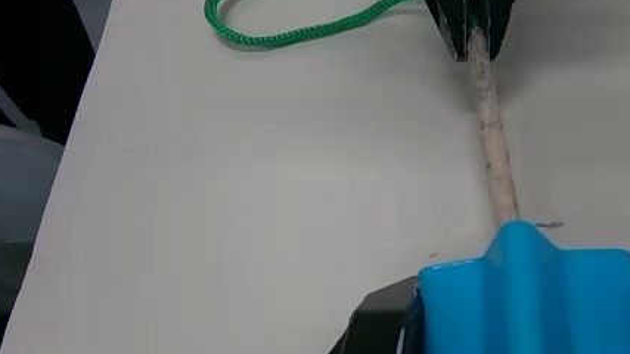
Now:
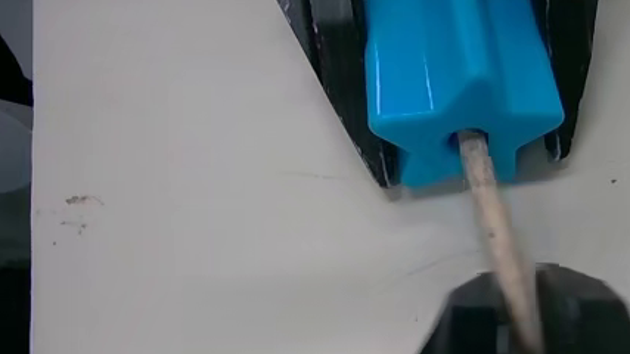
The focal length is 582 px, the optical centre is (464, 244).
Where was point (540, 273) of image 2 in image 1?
on the gripper
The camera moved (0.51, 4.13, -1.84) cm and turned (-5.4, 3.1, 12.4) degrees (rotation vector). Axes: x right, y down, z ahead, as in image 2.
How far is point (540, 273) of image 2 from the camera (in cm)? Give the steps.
In image 1: it moves with the camera, so can't triangulate
Estimated depth ≈ 9.7 cm
